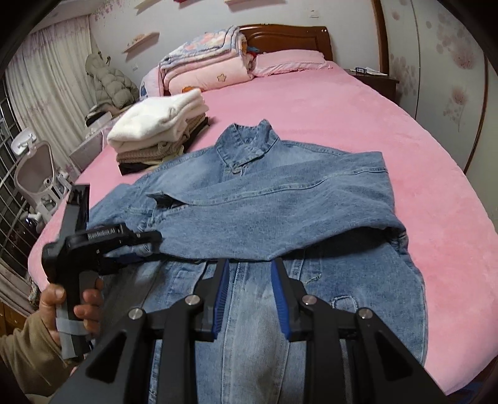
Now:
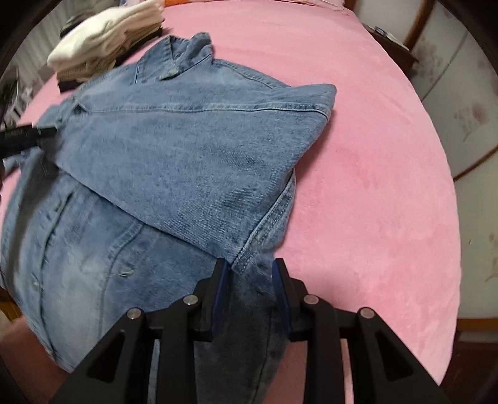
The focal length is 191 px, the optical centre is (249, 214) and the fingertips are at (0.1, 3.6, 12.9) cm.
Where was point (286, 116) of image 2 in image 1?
[375, 175]
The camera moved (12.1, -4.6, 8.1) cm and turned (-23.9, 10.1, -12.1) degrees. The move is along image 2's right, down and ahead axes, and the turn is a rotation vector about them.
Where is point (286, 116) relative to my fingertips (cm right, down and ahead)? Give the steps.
Same point in image 1: (375, 175)
Lens distortion: too large to triangulate
Depth: about 15.3 cm
Right of the camera: about 3.3 cm
Down from the camera: about -8.8 cm
From the fingertips = (right, down, depth) - fingertips = (3.3, -8.8, 15.3) - (0.1, 3.6, 12.9) = (3.2, -12.4, 2.4) cm
Between the fingers? no
